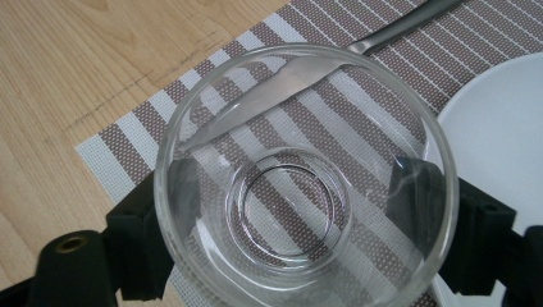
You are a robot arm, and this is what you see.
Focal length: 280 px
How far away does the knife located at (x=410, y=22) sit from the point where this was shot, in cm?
18.0
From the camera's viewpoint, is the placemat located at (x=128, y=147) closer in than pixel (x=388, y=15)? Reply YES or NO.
YES
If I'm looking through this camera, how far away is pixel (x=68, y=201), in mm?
149
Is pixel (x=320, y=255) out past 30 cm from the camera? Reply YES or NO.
NO
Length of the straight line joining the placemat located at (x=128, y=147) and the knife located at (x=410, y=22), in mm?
192
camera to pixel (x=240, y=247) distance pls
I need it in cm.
12.3
